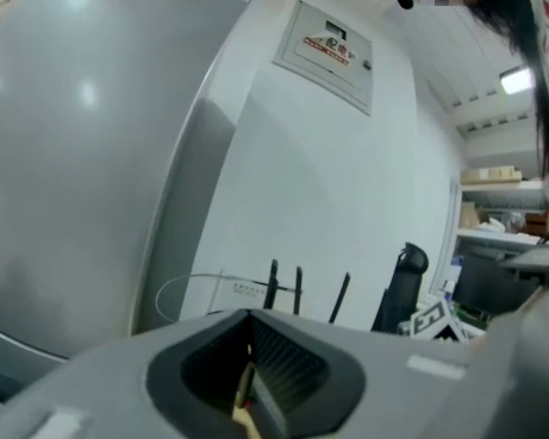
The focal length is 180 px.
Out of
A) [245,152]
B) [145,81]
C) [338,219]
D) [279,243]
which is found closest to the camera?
[145,81]

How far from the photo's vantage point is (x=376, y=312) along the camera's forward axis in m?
0.77

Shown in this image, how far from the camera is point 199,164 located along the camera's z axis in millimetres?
632

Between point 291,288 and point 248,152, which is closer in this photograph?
point 248,152

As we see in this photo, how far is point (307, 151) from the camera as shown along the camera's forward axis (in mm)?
587

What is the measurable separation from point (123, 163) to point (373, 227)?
798 mm

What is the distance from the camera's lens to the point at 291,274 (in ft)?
1.97

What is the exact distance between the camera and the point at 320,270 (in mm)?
638

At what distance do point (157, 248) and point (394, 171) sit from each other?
3.385 ft

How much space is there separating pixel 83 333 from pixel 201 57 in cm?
43.6

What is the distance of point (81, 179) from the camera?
0.13 m

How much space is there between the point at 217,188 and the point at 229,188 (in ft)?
0.12

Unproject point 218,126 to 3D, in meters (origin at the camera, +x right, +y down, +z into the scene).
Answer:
(-0.212, -0.377, 0.650)

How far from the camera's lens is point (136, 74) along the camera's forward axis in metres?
0.15

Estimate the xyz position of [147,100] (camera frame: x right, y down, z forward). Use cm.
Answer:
(-15.1, -15.3, 16.4)

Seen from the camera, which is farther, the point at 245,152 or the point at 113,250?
the point at 245,152

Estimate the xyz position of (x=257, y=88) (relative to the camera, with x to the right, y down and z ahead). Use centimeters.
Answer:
(-3.9, -43.3, 52.0)

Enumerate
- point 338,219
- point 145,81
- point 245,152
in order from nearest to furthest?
1. point 145,81
2. point 245,152
3. point 338,219

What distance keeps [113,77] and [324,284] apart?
76.8 centimetres

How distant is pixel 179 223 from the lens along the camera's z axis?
614mm

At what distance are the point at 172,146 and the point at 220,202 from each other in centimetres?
32.3

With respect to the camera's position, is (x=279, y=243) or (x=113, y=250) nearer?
(x=113, y=250)

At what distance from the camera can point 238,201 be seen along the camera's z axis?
527 millimetres
